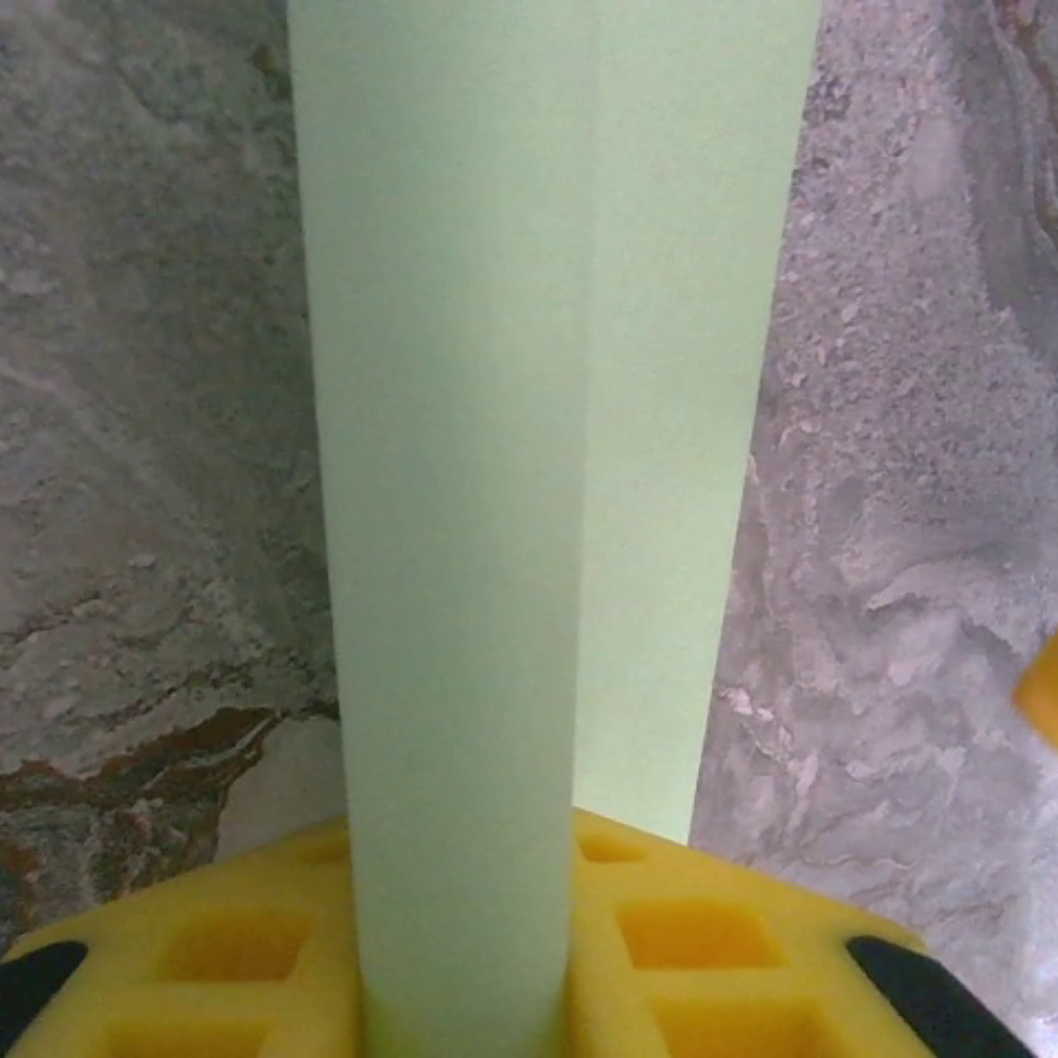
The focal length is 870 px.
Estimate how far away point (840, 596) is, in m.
0.15
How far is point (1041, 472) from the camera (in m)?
0.18
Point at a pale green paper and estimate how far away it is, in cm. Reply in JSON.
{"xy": [446, 111], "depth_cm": 4.3}
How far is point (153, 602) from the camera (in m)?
0.08
